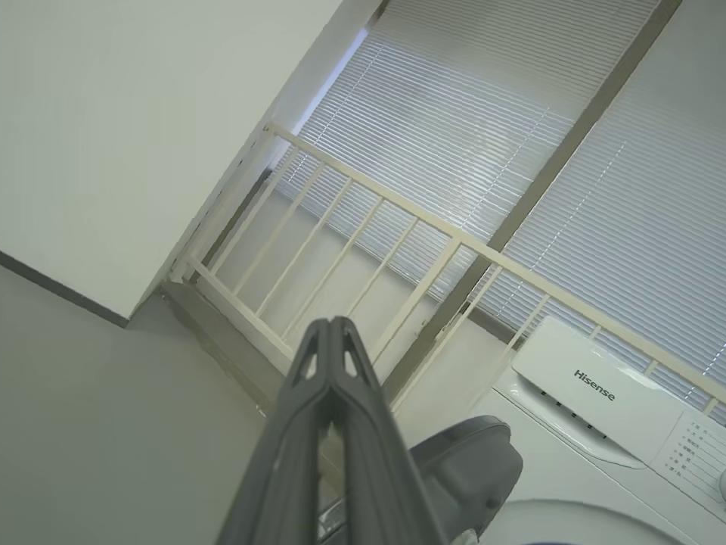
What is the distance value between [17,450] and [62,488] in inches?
4.72

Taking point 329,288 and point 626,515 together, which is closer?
point 626,515

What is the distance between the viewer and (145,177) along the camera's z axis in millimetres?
1128

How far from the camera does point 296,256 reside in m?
1.439

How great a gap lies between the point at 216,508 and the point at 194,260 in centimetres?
105.0

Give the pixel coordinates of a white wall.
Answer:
[47,113]

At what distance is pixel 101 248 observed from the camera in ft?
3.768

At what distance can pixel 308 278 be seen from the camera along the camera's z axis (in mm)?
1436

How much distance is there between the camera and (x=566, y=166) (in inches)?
48.75

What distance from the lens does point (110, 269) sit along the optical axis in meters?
1.175

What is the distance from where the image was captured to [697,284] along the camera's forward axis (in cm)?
108.8

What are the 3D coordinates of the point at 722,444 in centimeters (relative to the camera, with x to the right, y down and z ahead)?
(40.5, 19.4, 41.9)

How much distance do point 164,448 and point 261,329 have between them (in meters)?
0.599

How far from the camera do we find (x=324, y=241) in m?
1.430

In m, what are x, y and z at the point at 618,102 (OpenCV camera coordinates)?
(0.837, -0.557, 1.212)

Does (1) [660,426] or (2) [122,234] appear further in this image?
(2) [122,234]

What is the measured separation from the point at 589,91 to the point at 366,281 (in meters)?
0.981

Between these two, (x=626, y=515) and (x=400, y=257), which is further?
(x=400, y=257)

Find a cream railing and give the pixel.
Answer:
(455, 241)
